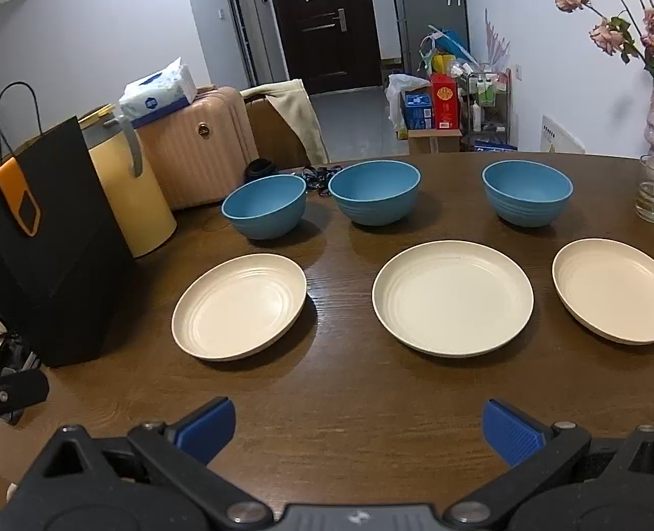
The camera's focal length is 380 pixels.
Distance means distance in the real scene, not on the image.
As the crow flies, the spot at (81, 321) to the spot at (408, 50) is 3160 mm.
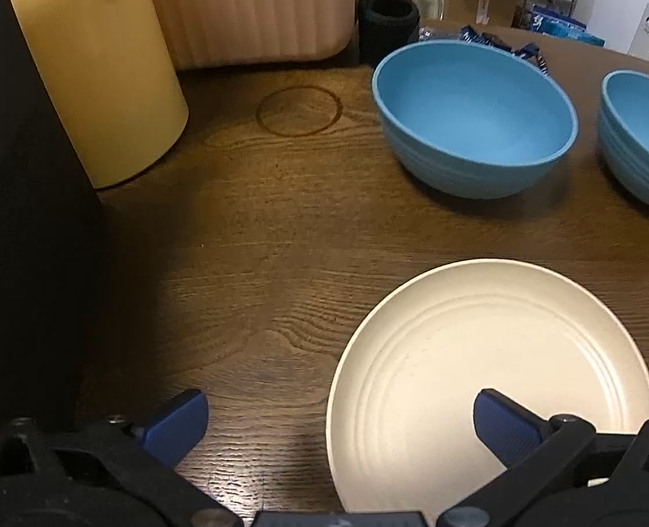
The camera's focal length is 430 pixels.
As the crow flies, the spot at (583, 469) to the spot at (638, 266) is 276 mm.
